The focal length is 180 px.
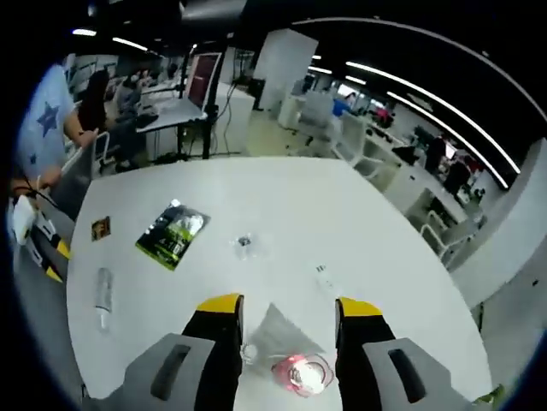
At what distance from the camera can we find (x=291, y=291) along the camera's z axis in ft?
1.074

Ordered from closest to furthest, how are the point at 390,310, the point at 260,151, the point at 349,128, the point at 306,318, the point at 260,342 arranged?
1. the point at 260,342
2. the point at 306,318
3. the point at 390,310
4. the point at 349,128
5. the point at 260,151

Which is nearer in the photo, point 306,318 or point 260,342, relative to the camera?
point 260,342

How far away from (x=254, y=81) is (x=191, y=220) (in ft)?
14.190

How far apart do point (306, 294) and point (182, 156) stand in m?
1.753

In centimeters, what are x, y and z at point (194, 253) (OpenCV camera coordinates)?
(-17.7, 7.7, 31.9)

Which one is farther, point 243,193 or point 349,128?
point 349,128

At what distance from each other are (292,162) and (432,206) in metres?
2.024

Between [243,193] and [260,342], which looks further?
[243,193]

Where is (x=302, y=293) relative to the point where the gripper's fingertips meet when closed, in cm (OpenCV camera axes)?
(2.5, 9.9, 20.3)

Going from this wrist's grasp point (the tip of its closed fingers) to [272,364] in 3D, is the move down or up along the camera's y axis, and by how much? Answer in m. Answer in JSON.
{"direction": "down", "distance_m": 0.097}

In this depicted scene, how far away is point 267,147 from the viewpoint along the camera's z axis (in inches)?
93.32

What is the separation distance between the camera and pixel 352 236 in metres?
0.494

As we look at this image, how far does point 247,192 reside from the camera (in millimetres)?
497

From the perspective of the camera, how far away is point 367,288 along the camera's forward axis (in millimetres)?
377

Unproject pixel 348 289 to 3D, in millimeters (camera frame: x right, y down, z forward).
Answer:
(143, 168, 363)

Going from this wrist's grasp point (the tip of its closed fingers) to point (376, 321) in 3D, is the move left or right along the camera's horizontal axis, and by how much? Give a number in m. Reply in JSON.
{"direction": "right", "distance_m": 0.034}

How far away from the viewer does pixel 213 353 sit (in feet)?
0.159

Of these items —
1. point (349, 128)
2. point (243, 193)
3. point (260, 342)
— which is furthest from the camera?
point (349, 128)

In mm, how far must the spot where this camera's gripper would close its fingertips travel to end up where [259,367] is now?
117

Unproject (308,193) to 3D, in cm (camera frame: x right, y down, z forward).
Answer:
(7.9, -7.0, 58.4)

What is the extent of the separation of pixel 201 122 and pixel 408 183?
1.990 metres

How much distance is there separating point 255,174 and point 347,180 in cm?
41.1

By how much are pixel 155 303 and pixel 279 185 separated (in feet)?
1.528

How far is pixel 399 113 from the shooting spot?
3.411m

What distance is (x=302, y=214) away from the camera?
0.498 meters

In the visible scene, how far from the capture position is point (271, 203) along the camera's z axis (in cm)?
49.2
